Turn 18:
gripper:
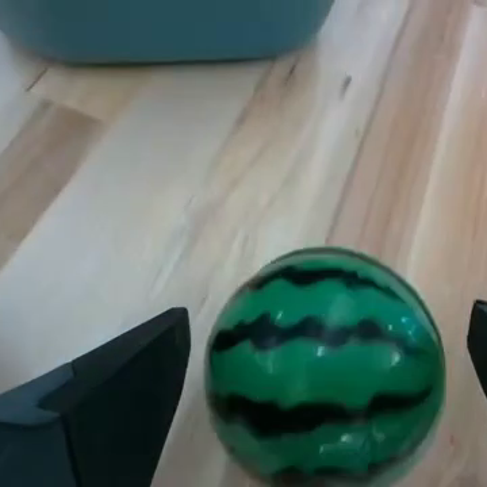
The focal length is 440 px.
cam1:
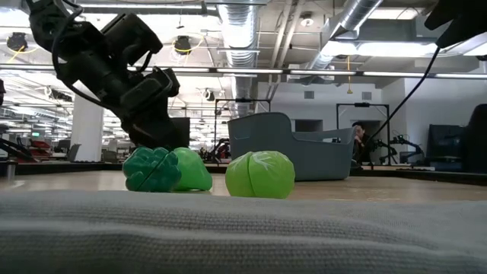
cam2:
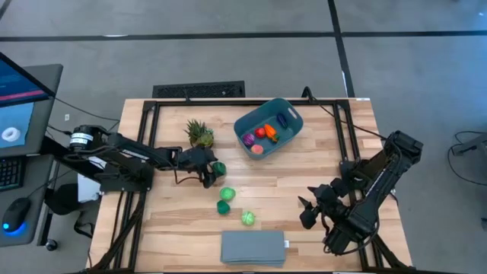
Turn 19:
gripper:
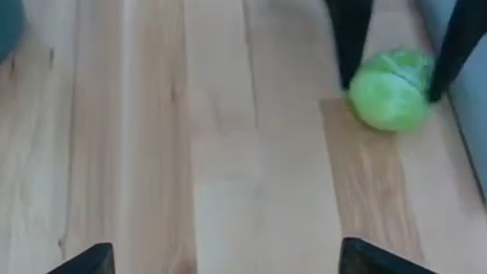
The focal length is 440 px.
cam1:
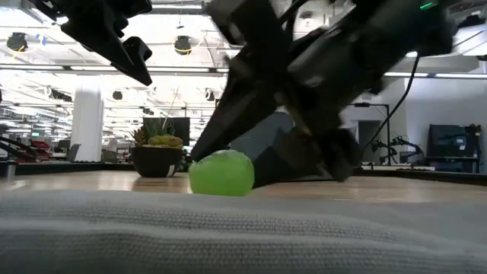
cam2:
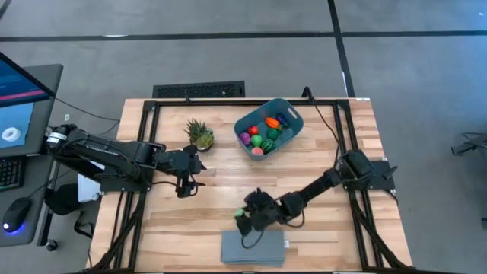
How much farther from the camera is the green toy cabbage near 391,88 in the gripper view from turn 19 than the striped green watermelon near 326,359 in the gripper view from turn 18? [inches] 6.8
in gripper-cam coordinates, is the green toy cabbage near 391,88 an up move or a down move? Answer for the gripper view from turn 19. up
